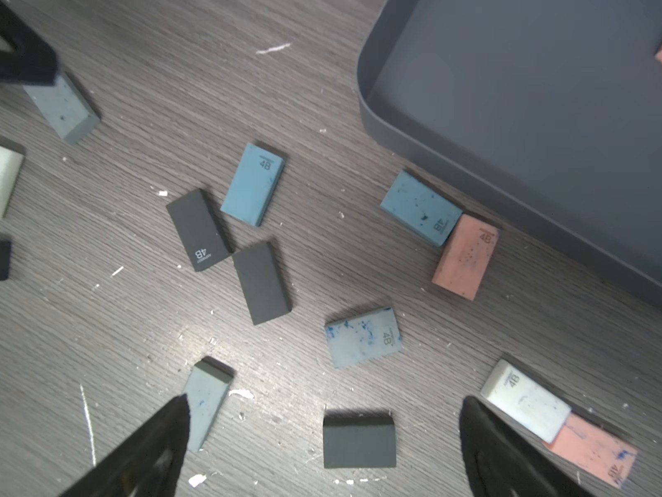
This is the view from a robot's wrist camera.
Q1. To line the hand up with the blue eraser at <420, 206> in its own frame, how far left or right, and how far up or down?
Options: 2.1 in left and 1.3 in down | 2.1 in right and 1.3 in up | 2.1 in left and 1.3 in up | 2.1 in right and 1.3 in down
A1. 2.1 in right and 1.3 in up

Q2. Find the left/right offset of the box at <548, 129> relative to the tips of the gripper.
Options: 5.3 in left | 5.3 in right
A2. 5.3 in right

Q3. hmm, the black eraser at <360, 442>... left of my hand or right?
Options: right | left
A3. right

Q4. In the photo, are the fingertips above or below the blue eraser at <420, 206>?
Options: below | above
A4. below

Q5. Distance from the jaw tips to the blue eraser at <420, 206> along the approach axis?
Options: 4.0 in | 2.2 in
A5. 4.0 in

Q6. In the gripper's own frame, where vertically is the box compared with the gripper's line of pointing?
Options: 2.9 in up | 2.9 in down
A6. 2.9 in up

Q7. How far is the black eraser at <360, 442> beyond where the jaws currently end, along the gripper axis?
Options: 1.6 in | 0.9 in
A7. 1.6 in

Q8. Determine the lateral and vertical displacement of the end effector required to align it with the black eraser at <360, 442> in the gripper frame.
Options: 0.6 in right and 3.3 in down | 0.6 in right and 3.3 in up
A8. 0.6 in right and 3.3 in down

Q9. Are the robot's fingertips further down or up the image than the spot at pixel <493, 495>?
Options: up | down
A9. up

